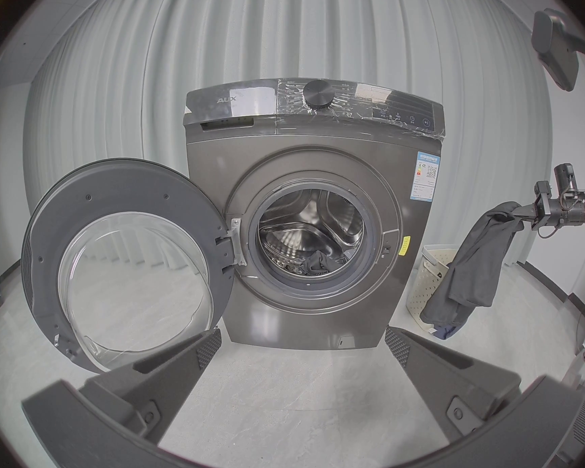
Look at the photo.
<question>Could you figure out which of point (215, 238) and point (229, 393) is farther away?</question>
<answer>point (229, 393)</answer>
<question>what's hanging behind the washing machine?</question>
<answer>A pale, pleated curtain hangs behind it.</answer>
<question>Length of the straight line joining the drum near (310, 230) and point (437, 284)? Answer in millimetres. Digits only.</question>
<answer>590</answer>
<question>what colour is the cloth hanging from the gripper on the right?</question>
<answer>The cloth is dark grey.</answer>
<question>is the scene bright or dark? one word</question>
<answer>Bright</answer>
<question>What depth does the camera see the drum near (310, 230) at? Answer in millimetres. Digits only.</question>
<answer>722</answer>
